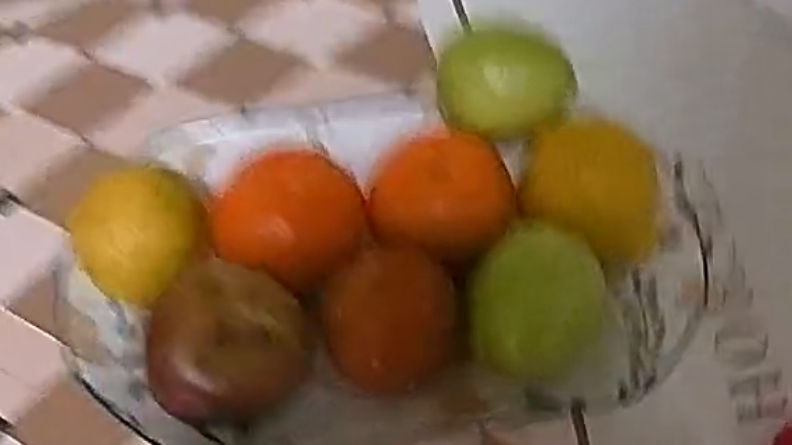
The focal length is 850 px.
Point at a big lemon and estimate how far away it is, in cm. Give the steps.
Pixel: (139, 225)
Endpoints: (91, 281), (179, 176)
Size in pixels = √((179 - 91)² + (281 - 176)²) = 137 px
True size ≈ 5.4 cm
Depth = focal length × true size / size in pixels = 850 × 5.4 / 137 = 33.5 cm
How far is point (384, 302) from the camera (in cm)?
30.6
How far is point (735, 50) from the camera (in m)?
0.421
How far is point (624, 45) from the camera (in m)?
0.426
